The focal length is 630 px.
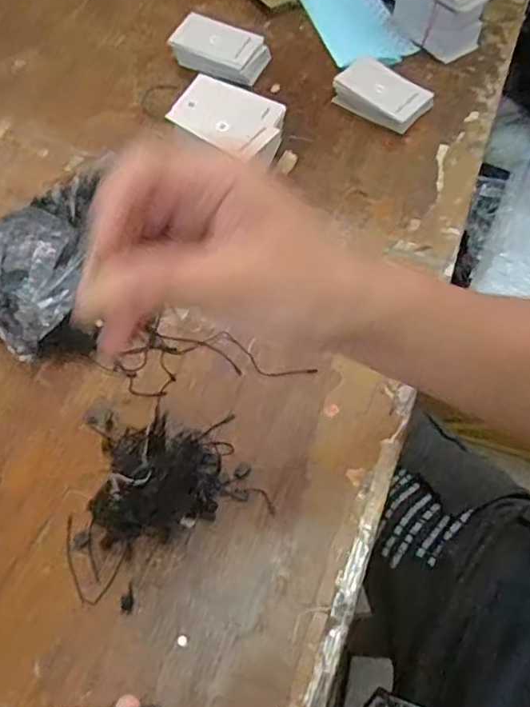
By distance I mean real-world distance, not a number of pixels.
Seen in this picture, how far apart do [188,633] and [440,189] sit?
0.405 meters

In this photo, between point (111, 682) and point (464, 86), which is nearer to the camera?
point (111, 682)

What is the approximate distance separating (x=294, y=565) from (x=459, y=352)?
0.555 feet

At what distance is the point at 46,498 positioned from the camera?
1.306ft

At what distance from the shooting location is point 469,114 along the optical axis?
0.593 m

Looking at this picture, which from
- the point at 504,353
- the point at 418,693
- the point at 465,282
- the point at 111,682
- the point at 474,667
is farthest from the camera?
the point at 465,282

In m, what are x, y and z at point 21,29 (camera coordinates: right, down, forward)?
(-0.248, -0.330, 0.628)

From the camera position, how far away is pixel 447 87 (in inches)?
24.28

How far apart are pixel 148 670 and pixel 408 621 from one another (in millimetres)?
306

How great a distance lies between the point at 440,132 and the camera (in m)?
0.577

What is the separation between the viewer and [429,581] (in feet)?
1.827

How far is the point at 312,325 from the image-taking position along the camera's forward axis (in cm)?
25.6

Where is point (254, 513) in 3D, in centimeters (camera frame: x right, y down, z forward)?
(-0.6, 9.9, 39.6)

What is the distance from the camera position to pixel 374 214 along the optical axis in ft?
1.719

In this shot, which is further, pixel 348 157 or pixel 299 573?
pixel 348 157

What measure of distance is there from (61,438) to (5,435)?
0.126 ft

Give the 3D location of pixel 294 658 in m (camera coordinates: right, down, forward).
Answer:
(0.017, 0.169, 0.354)

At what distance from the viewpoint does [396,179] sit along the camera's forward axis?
0.542 metres

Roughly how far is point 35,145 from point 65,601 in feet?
1.258

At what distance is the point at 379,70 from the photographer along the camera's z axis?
0.594 m

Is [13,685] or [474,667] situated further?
[474,667]

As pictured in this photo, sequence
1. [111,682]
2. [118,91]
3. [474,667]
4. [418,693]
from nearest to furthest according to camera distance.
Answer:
[111,682]
[474,667]
[418,693]
[118,91]

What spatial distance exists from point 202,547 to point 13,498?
0.124 metres
